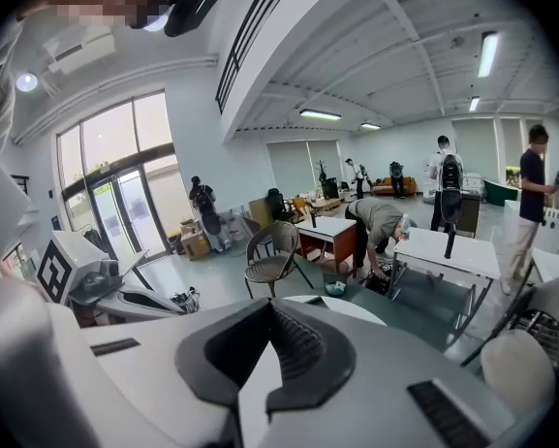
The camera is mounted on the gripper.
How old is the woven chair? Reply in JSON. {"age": null, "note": "can't tell from the photo"}
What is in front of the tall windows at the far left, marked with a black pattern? A white box-like object
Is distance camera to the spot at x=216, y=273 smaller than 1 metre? no
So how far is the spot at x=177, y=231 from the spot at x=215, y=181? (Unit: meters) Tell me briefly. Close to 1.59 metres.
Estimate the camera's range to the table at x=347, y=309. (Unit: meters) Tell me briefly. Close to 0.37 metres.
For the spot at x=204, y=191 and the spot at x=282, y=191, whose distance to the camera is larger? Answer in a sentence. The spot at x=282, y=191 is the more distant one.
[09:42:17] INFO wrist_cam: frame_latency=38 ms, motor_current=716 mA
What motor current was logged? The logged motor current was 716 mA.
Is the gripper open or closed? It looks open
